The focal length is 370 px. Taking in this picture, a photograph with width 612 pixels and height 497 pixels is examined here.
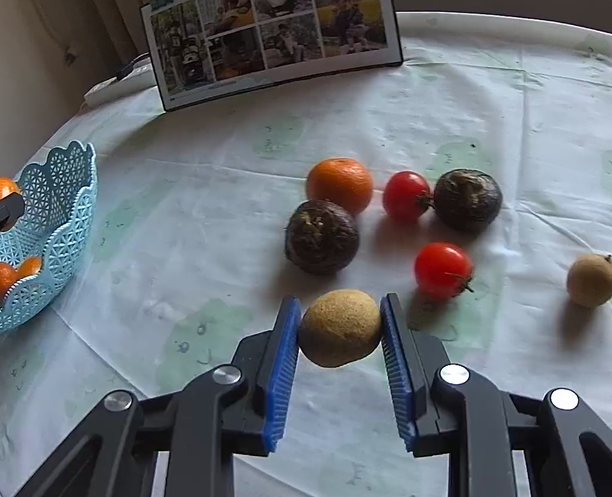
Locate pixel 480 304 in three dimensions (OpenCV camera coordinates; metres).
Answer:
(0.083, 0.028, 0.160)

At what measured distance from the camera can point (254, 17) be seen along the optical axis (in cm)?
33.3

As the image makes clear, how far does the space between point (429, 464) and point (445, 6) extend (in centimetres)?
73.4

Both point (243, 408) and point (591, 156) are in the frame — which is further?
point (591, 156)

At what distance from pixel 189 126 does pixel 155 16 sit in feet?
0.503

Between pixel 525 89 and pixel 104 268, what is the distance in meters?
0.378

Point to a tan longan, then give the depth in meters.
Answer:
(341, 327), 0.108 meters

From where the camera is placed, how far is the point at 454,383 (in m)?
0.072

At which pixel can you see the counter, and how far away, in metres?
[611, 415], 0.102 metres

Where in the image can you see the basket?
(47, 237)

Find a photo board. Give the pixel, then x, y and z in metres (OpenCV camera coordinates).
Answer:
(273, 26), at (-0.040, -0.234, 0.336)

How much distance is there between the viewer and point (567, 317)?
0.454 ft

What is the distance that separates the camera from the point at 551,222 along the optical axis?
172mm

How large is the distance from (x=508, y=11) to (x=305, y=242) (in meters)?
0.649

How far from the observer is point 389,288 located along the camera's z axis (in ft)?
0.592

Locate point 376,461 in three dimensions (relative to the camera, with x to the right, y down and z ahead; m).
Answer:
(0.027, 0.089, 0.131)

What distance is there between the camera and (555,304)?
0.475 feet

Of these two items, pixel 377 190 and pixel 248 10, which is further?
pixel 248 10

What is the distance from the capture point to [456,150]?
0.230 metres

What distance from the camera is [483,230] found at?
185 mm

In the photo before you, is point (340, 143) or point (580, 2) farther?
point (580, 2)

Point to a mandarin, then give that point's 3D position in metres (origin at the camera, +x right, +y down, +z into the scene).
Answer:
(341,184), at (0.019, -0.035, 0.198)
